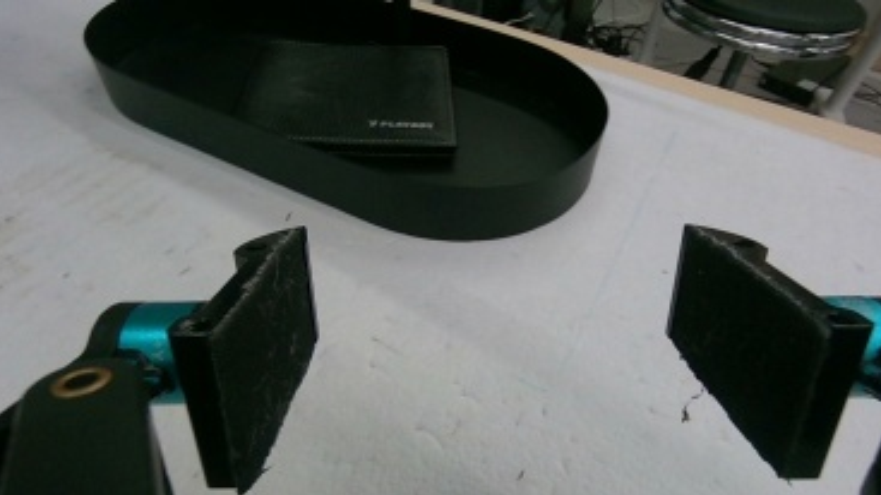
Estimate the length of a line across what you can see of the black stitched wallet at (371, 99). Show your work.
Physical size ~ 10.9 cm
Edge pixels: (243, 95), (450, 102)
Apparent size = sqrt((450 - 243)**2 + (102 - 95)**2) = 207 px
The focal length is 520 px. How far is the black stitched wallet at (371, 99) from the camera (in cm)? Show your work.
Depth = focal length * physical size / apparent size = 520 * 10.9 / 207 = 27.4 cm
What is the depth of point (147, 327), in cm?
8.3
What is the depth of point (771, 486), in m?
0.165
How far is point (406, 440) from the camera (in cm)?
16.7
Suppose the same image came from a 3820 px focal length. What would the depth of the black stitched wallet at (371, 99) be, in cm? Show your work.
Depth = focal length * physical size / apparent size = 3820 * 10.9 / 207 = 201.1 cm
